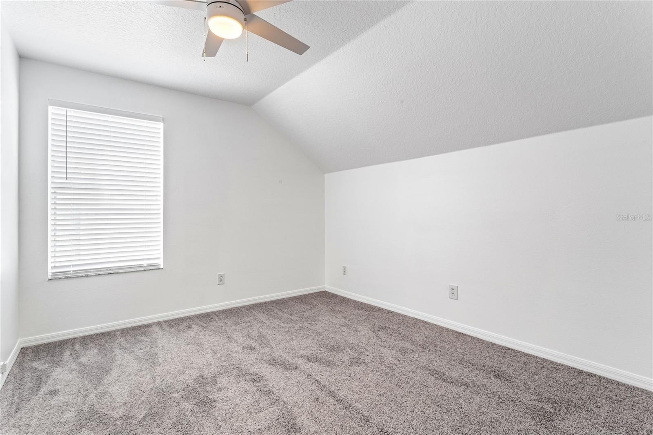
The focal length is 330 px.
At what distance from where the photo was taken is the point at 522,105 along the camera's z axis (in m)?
2.28

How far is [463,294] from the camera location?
2916 millimetres

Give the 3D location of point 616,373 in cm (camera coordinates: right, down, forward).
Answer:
(185, 99, 207)

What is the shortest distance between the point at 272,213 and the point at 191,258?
1.07 m

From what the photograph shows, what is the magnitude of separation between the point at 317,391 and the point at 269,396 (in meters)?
0.28

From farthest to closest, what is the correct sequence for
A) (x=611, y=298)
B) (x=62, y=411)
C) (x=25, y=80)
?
(x=25, y=80)
(x=611, y=298)
(x=62, y=411)

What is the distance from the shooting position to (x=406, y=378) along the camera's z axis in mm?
2084

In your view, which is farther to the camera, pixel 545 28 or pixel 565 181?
pixel 565 181

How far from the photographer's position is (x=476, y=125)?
8.58ft

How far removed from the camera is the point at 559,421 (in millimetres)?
1658

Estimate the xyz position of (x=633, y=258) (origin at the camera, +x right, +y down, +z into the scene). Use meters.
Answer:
(1.90, 0.26, 2.02)

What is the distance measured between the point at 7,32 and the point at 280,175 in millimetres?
2571

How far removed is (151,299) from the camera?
3.19 meters

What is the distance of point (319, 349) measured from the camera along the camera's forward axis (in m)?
2.53

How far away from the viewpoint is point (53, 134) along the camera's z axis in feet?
8.93

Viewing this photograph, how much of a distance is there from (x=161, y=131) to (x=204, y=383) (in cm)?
241

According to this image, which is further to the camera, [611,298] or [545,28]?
[611,298]

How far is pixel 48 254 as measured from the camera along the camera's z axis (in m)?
2.70

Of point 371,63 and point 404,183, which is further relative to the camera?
point 404,183

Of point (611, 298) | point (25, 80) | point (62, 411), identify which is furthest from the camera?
point (25, 80)

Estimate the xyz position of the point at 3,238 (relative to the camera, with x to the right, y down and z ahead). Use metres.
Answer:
(-2.05, 0.13, 2.07)

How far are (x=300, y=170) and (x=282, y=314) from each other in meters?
1.85

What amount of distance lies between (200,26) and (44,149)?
5.61 ft
